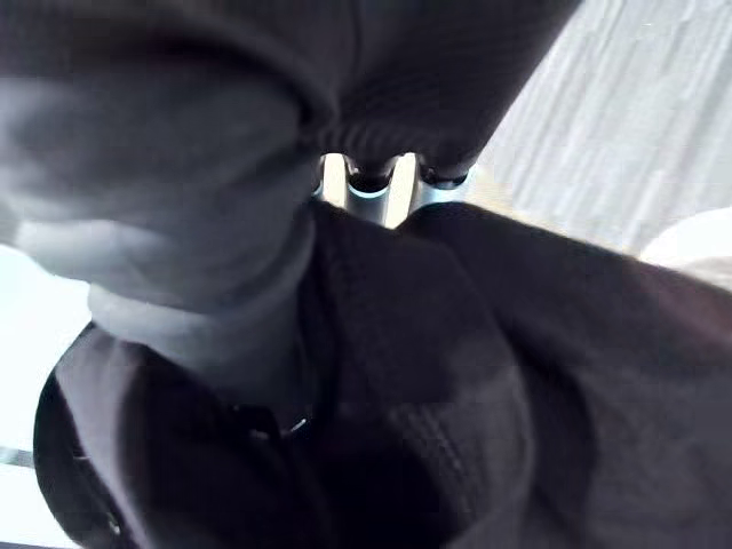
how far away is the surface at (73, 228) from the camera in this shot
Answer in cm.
Around 5.2 centimetres.
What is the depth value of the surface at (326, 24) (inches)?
Looks like 2.0 inches.
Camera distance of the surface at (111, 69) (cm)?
About 4.0 centimetres.
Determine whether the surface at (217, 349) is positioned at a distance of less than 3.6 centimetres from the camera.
No.
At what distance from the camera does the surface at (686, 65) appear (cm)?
I'd estimate 70.9 centimetres.
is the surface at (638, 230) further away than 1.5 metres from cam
No.
